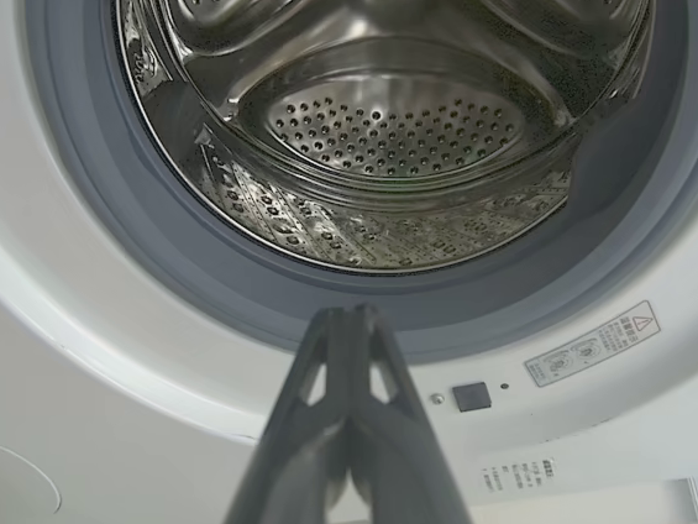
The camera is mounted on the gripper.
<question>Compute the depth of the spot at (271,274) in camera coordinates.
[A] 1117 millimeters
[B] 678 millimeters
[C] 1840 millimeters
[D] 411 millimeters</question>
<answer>D</answer>
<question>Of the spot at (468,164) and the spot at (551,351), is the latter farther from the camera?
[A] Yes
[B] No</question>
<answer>B</answer>
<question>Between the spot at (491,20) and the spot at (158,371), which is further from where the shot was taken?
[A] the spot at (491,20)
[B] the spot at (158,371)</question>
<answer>A</answer>
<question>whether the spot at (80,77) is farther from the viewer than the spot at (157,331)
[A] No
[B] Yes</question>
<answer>A</answer>
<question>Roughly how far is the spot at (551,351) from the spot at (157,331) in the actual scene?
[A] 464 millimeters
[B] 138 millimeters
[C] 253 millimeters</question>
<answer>C</answer>
